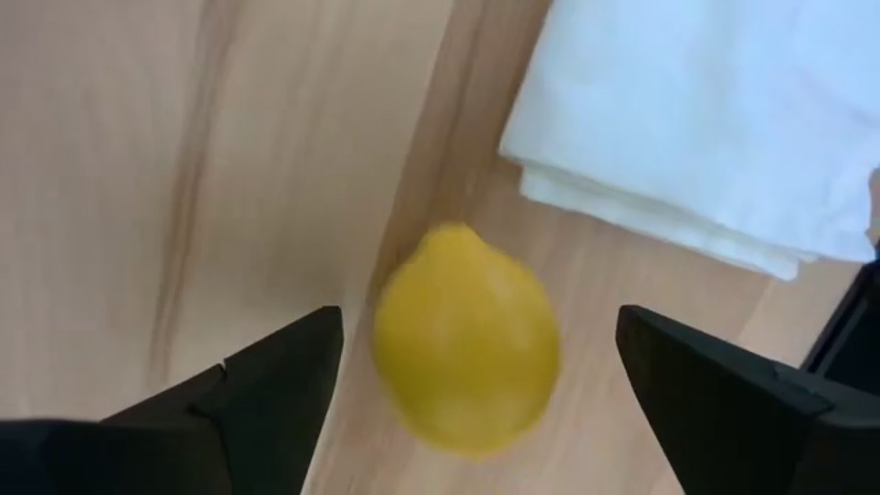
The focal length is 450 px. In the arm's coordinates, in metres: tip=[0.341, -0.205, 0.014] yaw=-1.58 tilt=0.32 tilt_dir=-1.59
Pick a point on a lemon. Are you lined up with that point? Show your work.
Lemon: at (468, 338)
Where the gripper would land: (484, 329)
Gap right in the image ≈ -0.009 m
Gap up in the image ≈ 0.005 m (measured parallel to the ground, though from here the point appears below the landing spot)
Image right, in the arm's axes = (cos(yaw), sin(yaw)) = (cos(-1.58), sin(-1.58)) = (-0.009, -1.000)
Image up, in the arm's axes = (-sin(yaw), cos(yaw)) = (1.000, -0.009)
Move = gap right · image right + gap up · image up = -0.009 · (-0.009, -1.000) + 0.005 · (1.000, -0.009) = (0.005, 0.009) m
Goal = tip + move = (0.341, -0.205) + (0.005, 0.009) = (0.346, -0.196) m
Length of the move = √(0.005² + 0.009²) = 0.010 m
Lined up (within 0.02 m)? 0.010 < 0.02, so yes
